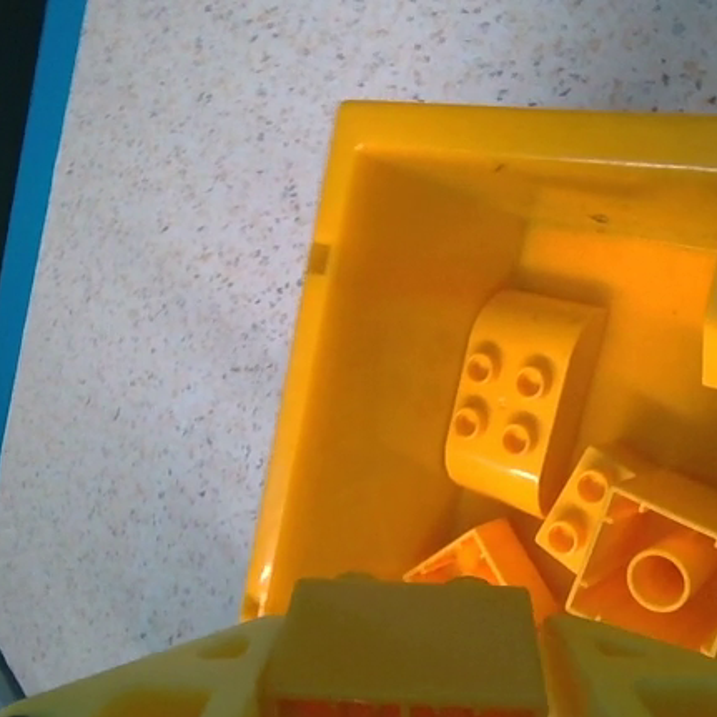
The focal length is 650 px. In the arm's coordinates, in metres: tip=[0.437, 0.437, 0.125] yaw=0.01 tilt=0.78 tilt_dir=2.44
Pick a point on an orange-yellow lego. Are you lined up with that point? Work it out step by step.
Orange-yellow lego: pixel (406, 674)
Going straight down, the gripper lands at: (419, 647)
Gap right in the picture ≈ 0.008 m
Gap up in the picture ≈ 0.002 m
Picture right, in the arm's axes = (cos(yaw), sin(yaw)) = (cos(0.01), sin(0.01)) = (1.000, 0.010)
Picture up, in the arm's axes = (-sin(yaw), cos(yaw)) = (-0.010, 1.000)
Move = gap right × picture right + gap up × picture up = 0.008 × (1.000, 0.010) + 0.002 × (-0.010, 1.000) = (0.008, 0.002) m
New position = tip + move = (0.437, 0.437) + (0.008, 0.002) = (0.445, 0.439) m
Length of the move = √(0.008² + 0.002²) = 0.008 m
Lined up (within 0.02 m)? 0.008 < 0.02, so yes
